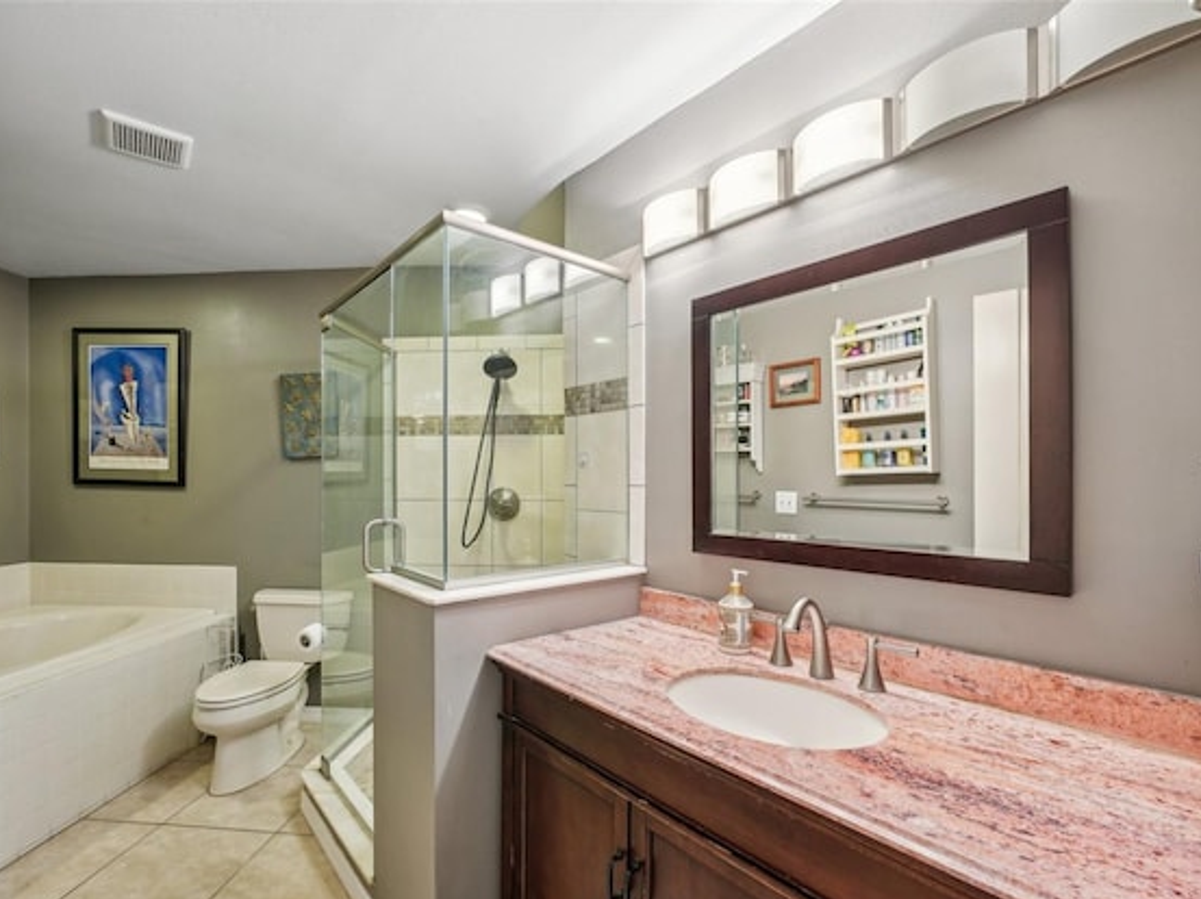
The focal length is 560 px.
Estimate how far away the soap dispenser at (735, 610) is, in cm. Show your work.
Opposite edges: (735, 568), (735, 652)
Actual size ≈ 20.7 cm
Size in pixels = 652 - 568 = 84 px
Depth = focal length · actual size / size in pixels = 560 · 20.7 / 84 = 138.0 cm
